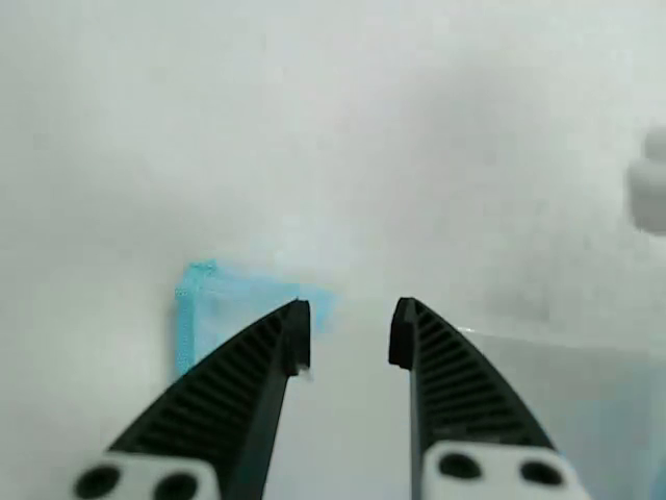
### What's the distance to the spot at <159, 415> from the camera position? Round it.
I'd estimate 9 cm.

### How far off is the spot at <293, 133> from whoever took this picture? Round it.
The spot at <293, 133> sits about 19 cm away.

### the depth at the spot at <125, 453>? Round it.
I'd estimate 8 cm.

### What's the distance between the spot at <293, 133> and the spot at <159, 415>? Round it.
I'd say 12 cm.

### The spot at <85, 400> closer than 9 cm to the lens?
no

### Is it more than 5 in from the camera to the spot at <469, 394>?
no

